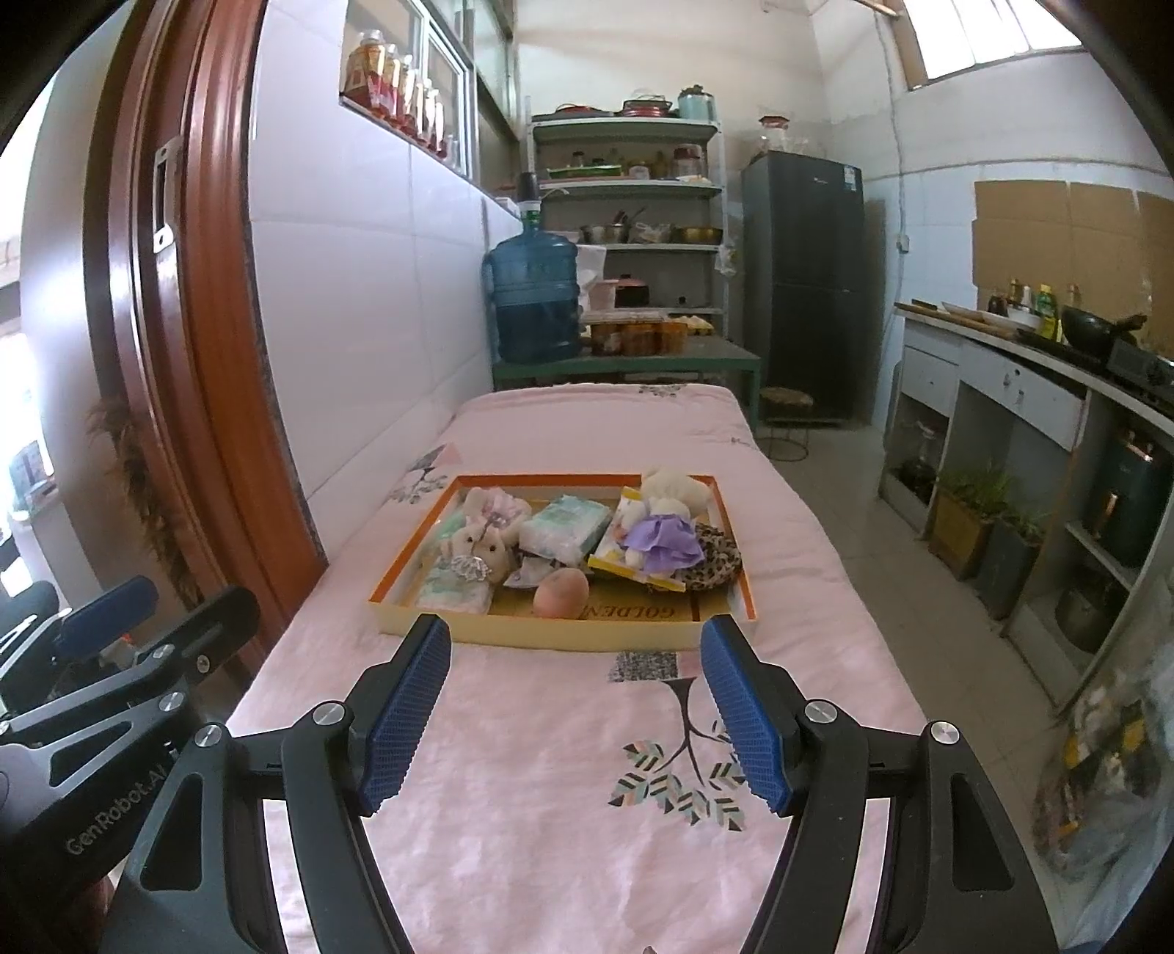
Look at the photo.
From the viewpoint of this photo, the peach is 0.331 m away.
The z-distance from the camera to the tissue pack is 0.369 m.
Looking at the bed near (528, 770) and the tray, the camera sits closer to the bed.
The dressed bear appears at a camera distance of 0.337 m.
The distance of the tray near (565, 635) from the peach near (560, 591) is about 0.034 m.
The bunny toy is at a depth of 0.355 m.
